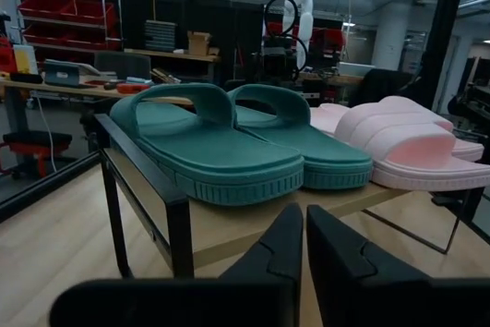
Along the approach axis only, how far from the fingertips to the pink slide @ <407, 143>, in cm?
Roughly 16.9 centimeters

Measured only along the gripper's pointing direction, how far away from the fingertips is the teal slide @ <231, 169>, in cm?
Roughly 7.9 centimeters

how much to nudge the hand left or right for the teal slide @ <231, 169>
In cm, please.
Left: 3.9 centimeters

